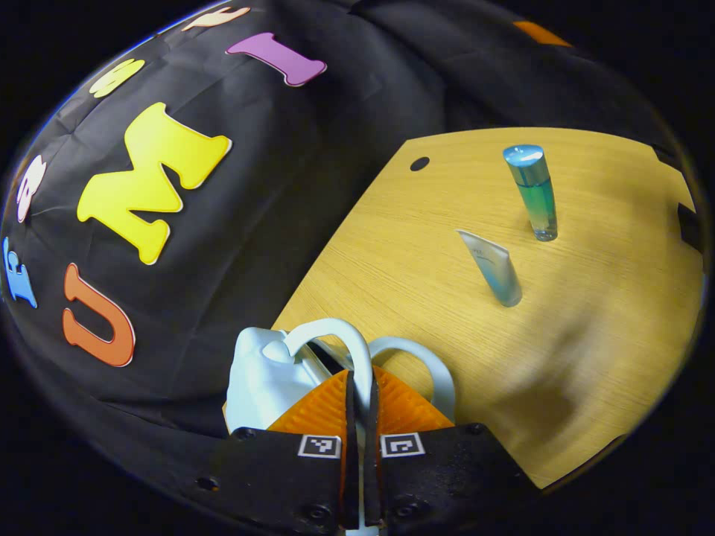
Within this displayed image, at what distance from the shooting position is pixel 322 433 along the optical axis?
0.072 meters

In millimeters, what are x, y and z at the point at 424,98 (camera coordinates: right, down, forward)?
(188, -549, 493)

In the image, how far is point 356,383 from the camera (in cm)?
11.7

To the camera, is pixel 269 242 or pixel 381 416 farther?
pixel 269 242

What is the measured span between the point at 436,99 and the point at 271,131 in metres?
0.495

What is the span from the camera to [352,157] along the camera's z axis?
48.3 centimetres

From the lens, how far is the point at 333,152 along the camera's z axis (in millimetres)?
458

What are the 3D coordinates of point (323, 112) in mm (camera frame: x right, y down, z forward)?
(-75, -384, 409)

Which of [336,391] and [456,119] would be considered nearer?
[336,391]

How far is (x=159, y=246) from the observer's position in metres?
0.342

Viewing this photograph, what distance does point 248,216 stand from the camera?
0.422 metres

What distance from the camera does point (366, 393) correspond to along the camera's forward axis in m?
0.110

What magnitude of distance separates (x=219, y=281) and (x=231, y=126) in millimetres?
358

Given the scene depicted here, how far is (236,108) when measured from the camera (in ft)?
1.044

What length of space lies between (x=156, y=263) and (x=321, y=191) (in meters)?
0.390

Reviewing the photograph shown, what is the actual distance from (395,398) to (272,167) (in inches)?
18.44

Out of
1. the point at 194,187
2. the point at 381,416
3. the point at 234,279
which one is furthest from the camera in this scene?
the point at 234,279
